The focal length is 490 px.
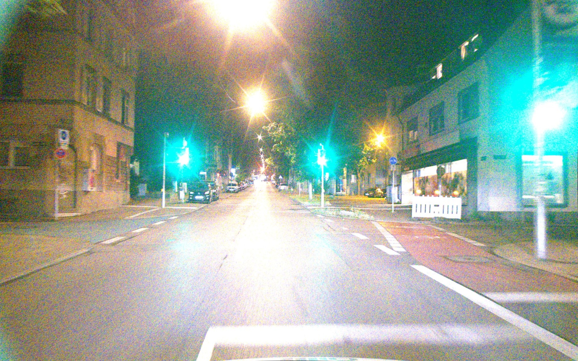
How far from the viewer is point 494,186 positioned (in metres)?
22.6

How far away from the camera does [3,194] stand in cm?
2166

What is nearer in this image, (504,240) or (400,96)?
(504,240)

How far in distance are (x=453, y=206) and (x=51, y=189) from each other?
18.2 metres

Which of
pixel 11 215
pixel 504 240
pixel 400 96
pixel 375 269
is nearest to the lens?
pixel 375 269

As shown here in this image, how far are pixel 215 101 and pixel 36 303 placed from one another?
56.1 m

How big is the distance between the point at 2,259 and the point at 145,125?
35204 millimetres

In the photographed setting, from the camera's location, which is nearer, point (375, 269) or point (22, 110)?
point (375, 269)

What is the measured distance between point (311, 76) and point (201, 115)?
20681mm

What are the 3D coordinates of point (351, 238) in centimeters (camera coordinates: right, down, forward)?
(162, 164, 1368)

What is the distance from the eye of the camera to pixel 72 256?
1025 centimetres

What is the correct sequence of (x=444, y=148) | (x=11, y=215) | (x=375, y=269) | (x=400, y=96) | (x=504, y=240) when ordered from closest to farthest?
(x=375, y=269) < (x=504, y=240) < (x=11, y=215) < (x=444, y=148) < (x=400, y=96)

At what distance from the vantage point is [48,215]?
21745mm

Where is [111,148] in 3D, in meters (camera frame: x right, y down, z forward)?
(-10.13, -1.54, 27.04)

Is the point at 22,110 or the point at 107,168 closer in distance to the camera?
the point at 22,110

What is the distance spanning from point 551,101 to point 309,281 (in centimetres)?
577

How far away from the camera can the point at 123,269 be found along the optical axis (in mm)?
8863

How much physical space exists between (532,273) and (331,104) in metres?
29.9

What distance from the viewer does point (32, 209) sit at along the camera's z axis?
21.7m

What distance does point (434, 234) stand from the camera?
50.6ft

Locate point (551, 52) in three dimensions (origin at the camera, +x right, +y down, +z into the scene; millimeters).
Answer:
(5253, -2431, 9896)

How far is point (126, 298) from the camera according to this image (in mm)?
6555

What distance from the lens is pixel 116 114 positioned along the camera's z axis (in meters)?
27.7
